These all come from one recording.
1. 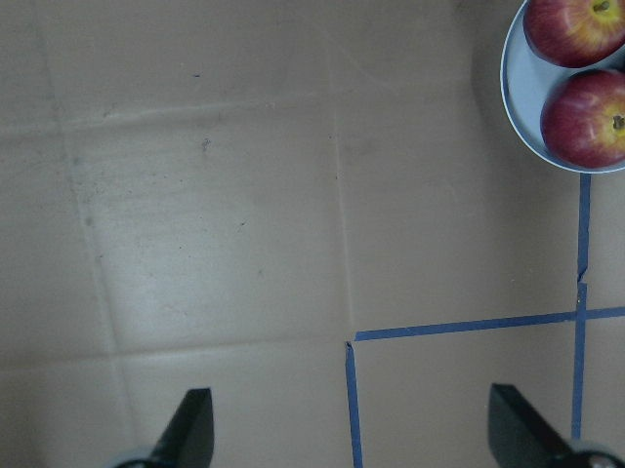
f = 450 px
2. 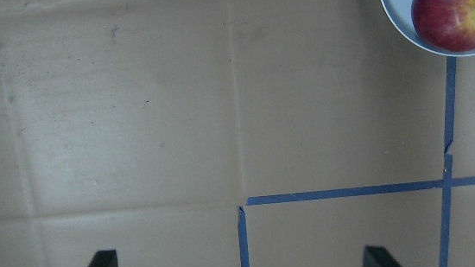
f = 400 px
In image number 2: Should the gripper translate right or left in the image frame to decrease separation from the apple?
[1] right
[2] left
1
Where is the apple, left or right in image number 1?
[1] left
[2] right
2
